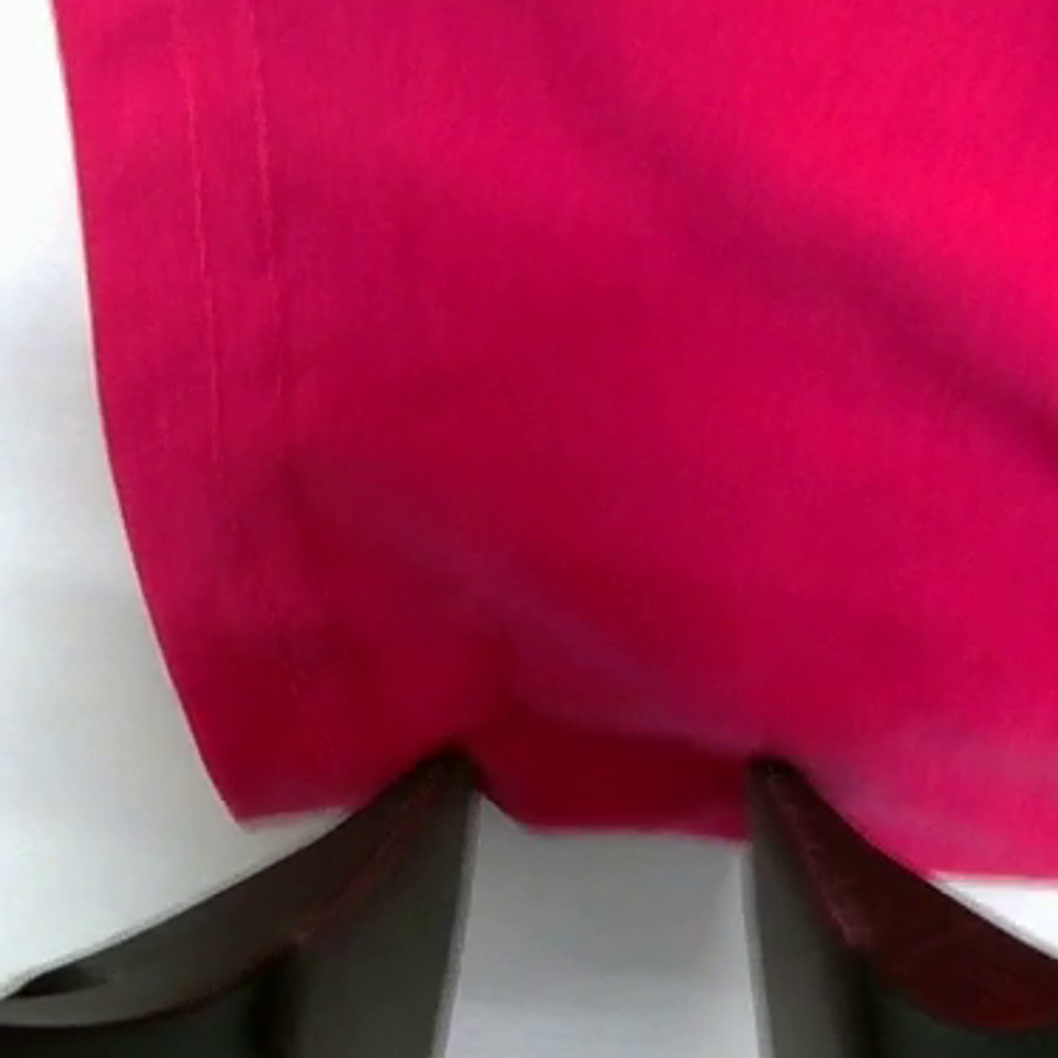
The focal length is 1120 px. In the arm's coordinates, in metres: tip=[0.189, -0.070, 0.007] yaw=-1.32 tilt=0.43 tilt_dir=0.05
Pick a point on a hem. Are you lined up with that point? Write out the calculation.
Hem: at (606, 773)
Going straight down, the gripper lands at: (603, 777)
Gap right in the image ≈ 0.000 m
Gap up in the image ≈ 0.001 m
Image right, in the arm's axes = (cos(yaw), sin(yaw)) = (cos(-1.32), sin(-1.32)) = (0.248, -0.969)
Image up, in the arm's axes = (-sin(yaw), cos(yaw)) = (0.969, 0.248)
Move = gap right * image right + gap up * image up = 0.000 * (0.248, -0.969) + 0.001 * (0.969, 0.248) = (0.001, 0.000) m
Target = tip + move = (0.189, -0.070) + (0.001, 0.000) = (0.190, -0.070) m
Length of the move = sqrt(0.001^2 + 0.000^2) = 0.001 m
Lined up (within 0.02 m)? 0.001 < 0.02, so yes
